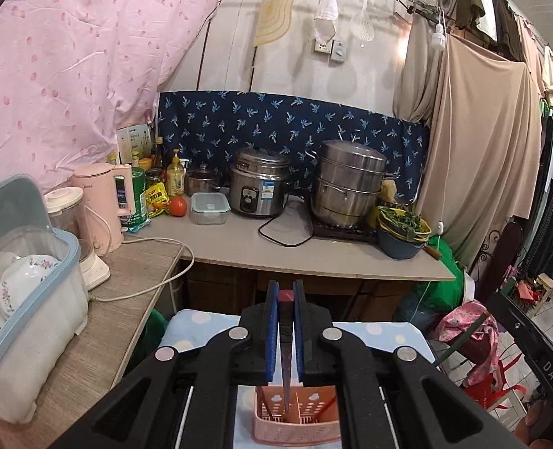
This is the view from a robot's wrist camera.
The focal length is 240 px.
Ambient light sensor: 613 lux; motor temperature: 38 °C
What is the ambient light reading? The ambient light reading is 613 lux.
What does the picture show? It shows a cluttered home kitchen corner with a black gripper in the foreground.
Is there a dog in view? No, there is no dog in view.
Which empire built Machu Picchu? The Inca Empire
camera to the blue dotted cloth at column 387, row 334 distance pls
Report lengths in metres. roughly 0.552 m
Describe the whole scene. A black gripper reaches over a light blue patterned cloth with a pink basket on it, holding a thin brown item. Behind it, a counter holds a rice cooker, a stacked metal steamer, a kettle and various containers. Pink fabric hangs on the left, and beige cloth and clothes hang on the right.
